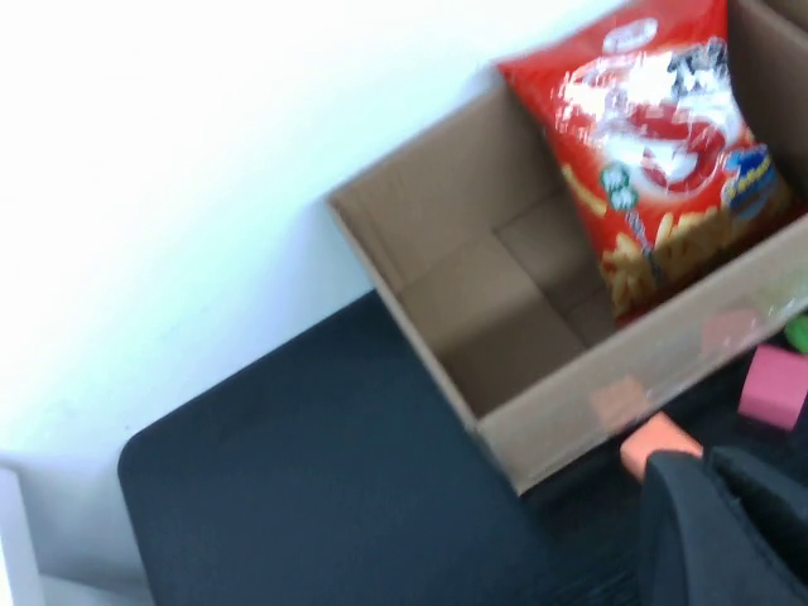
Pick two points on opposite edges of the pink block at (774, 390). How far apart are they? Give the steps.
Physical size ≈ 5.0 cm
Edge pixels: (765, 421), (788, 351)
Size in the image = √((788 − 765)² + (421 − 351)²) = 74 px
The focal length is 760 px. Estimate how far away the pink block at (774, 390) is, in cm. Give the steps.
Depth = focal length × physical size ÷ size in the image = 760 × 5.0 ÷ 74 = 51.4 cm
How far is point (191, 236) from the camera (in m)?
0.540
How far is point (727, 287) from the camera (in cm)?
42.9
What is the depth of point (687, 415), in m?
0.549
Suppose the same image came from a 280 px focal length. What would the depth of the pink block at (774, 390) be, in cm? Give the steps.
Depth = focal length × physical size ÷ size in the image = 280 × 5.0 ÷ 74 = 18.9 cm
